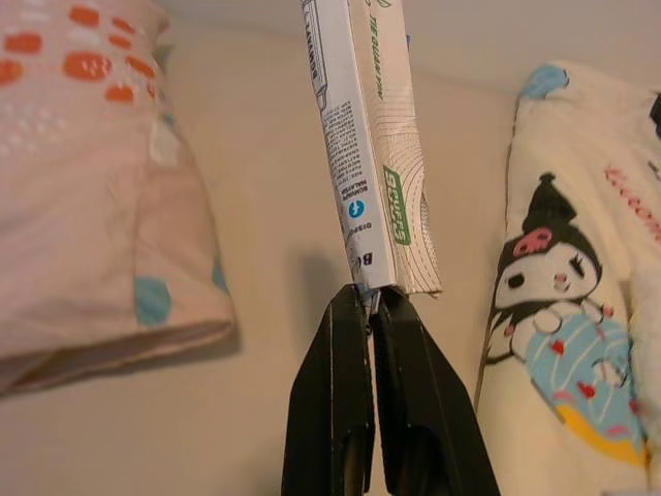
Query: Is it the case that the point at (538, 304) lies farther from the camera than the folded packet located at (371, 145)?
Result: Yes
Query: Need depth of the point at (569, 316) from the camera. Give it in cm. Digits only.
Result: 34
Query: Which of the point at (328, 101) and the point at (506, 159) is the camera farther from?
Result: point at (506, 159)
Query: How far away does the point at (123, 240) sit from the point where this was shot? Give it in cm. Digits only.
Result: 26
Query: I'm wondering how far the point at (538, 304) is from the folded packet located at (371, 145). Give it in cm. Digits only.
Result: 30
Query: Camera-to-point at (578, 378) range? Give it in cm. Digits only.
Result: 31
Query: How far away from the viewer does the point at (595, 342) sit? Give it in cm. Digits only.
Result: 33
